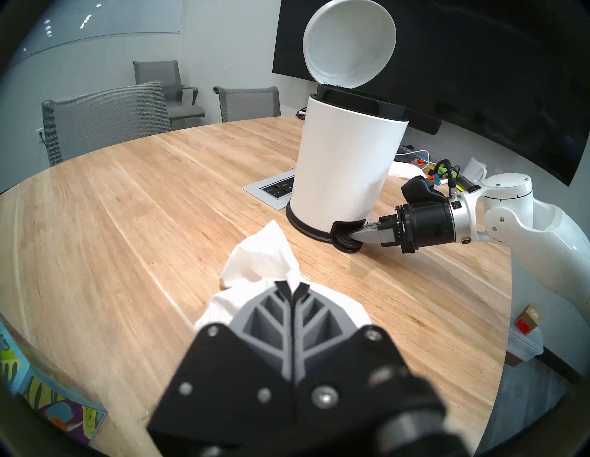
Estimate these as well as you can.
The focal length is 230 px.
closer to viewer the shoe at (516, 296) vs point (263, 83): no shoe visible
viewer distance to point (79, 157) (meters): 0.55
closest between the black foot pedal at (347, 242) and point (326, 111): point (326, 111)
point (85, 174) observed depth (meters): 0.48
